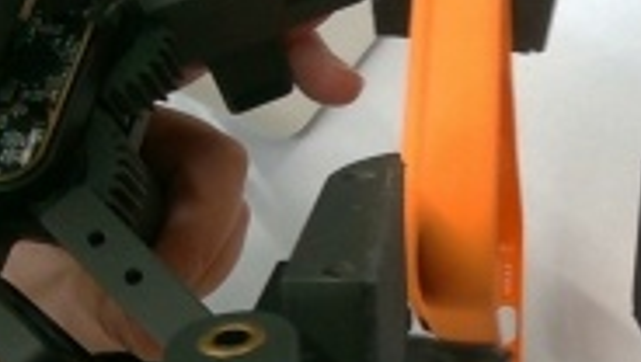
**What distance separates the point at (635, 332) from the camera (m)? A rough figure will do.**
0.25 m

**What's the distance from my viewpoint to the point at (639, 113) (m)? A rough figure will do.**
0.28 m

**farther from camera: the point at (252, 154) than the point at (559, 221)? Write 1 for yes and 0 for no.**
1

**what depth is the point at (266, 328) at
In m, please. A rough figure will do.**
0.08 m

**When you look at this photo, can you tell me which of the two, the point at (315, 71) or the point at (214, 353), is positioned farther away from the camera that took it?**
The point at (315, 71)

